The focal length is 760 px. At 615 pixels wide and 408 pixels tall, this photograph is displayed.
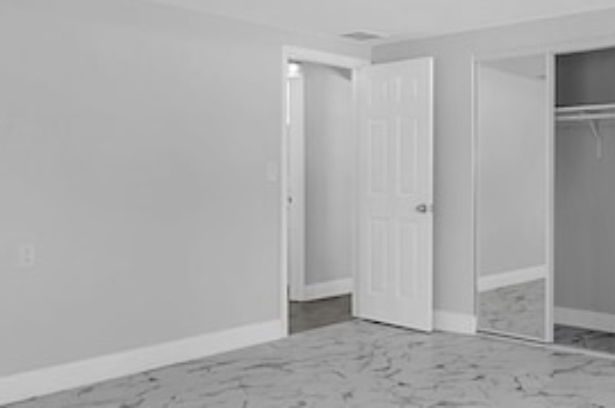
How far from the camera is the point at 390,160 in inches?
241

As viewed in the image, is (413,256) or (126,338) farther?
(413,256)

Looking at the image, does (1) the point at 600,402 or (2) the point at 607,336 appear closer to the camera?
(1) the point at 600,402

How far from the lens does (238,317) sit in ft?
18.2

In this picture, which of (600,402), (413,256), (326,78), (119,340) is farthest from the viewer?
(326,78)

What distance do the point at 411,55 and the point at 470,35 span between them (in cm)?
60

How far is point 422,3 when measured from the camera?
15.7 feet

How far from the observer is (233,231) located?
5.51 metres

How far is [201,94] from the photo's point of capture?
532 centimetres

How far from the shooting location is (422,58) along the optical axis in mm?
5892

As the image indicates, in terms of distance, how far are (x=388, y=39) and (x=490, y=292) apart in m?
2.21

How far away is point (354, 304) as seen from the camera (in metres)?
6.51

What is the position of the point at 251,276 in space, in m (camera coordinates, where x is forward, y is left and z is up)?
(5.63, 0.37, -0.52)

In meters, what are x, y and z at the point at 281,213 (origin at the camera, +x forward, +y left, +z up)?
(5.79, 0.17, -0.06)

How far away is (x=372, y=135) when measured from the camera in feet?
20.6

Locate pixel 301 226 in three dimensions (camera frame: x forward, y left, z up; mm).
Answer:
(7585, 25, -220)

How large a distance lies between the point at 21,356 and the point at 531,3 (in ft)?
12.1

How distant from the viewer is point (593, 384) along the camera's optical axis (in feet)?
14.1

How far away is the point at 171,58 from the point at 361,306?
258 centimetres

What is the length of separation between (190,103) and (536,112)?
97.3 inches

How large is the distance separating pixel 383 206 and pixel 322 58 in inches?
51.0

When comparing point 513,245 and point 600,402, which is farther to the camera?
point 513,245

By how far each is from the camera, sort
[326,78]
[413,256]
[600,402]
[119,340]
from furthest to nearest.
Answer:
1. [326,78]
2. [413,256]
3. [119,340]
4. [600,402]
